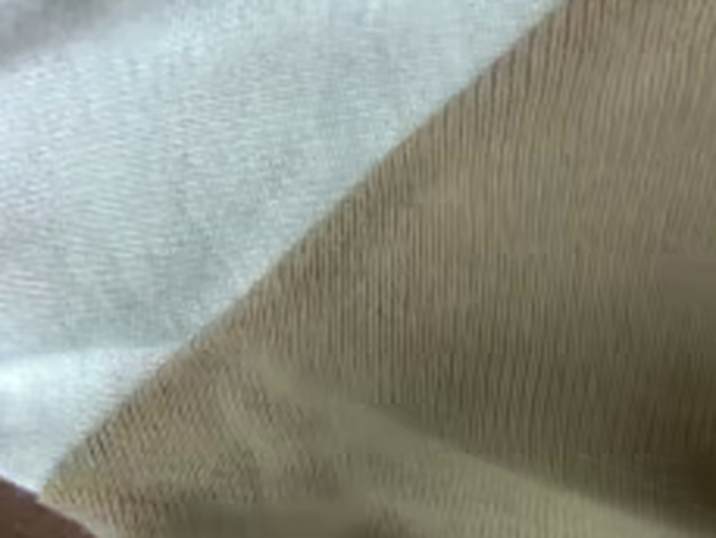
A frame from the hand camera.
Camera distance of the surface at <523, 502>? That's 9 centimeters.
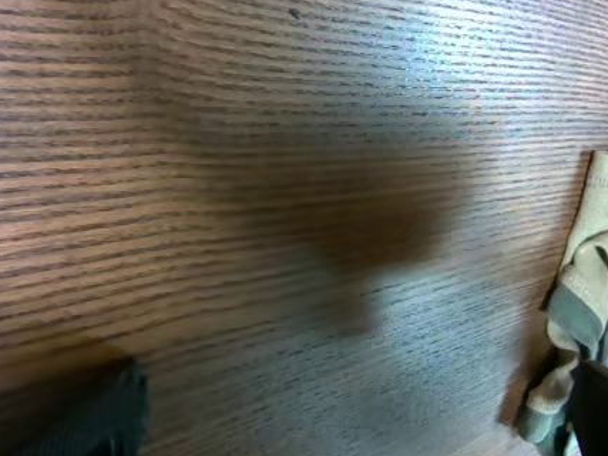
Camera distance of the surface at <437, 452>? That's 18 centimeters.
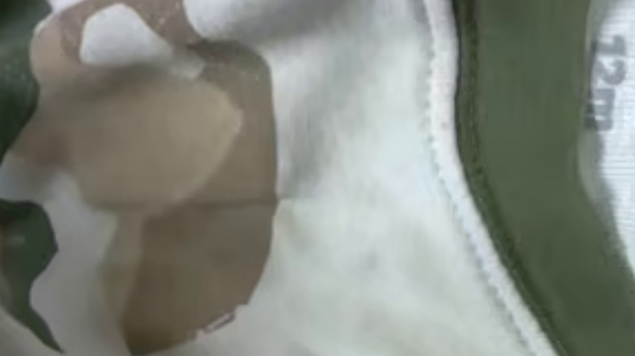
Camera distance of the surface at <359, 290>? That's 12 centimeters.
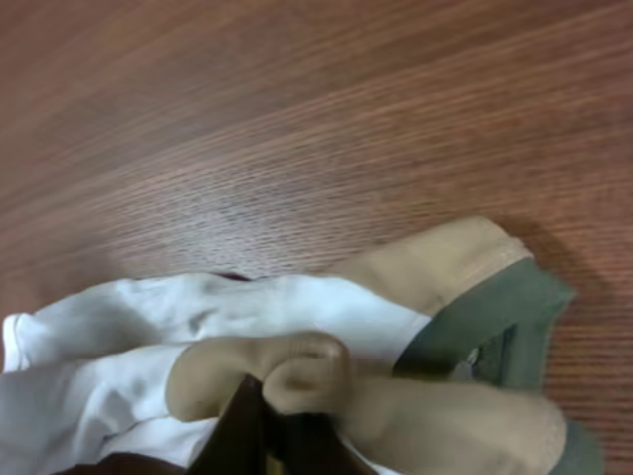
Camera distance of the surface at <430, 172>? That's 16 centimeters.
